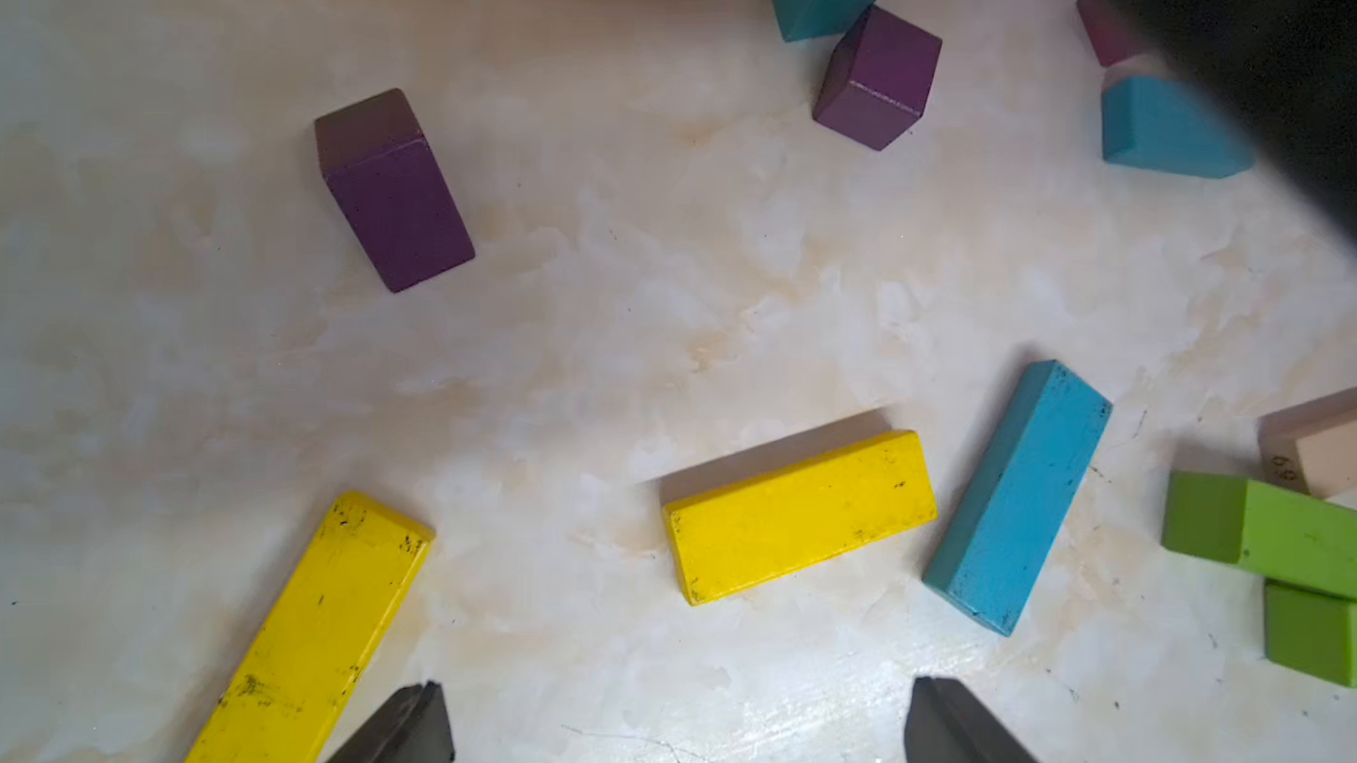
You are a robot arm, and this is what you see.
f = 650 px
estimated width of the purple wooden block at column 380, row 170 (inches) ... 1.1
